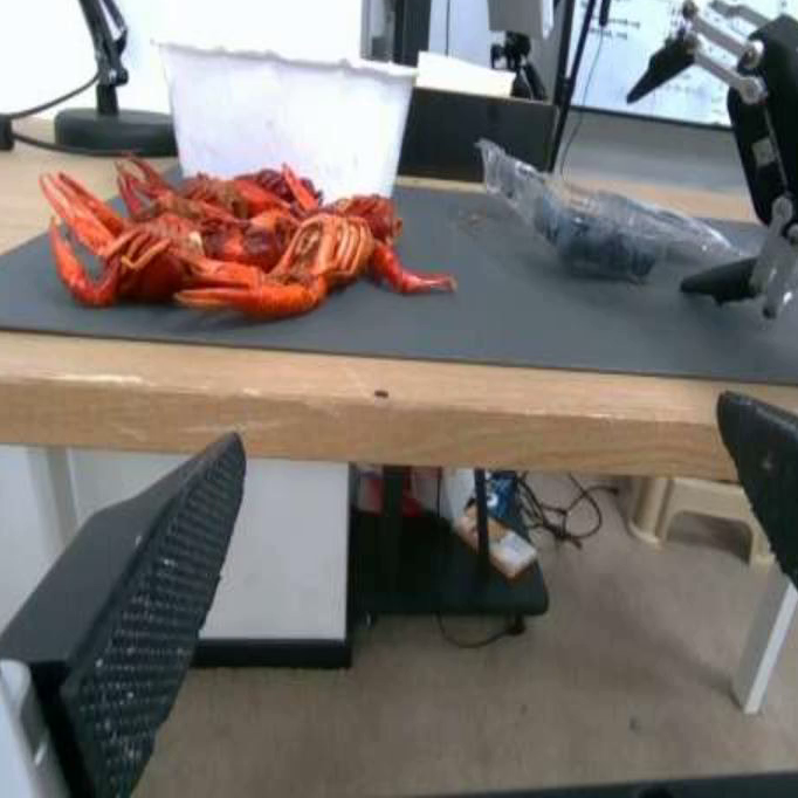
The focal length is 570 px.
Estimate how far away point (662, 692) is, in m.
1.159
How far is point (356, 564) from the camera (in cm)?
123.0
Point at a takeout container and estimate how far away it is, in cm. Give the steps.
Location: (253, 111)
Opposite edges: (172, 112), (402, 134)
Span in pixels = sqrt((402 - 172)^2 + (134 - 112)^2) = 231 px
Actual span: about 18.7 cm
Distance from the camera = focal length * actual span / span in pixels = 570 * 18.7 / 231 = 46.1 cm
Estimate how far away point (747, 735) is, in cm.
110.0
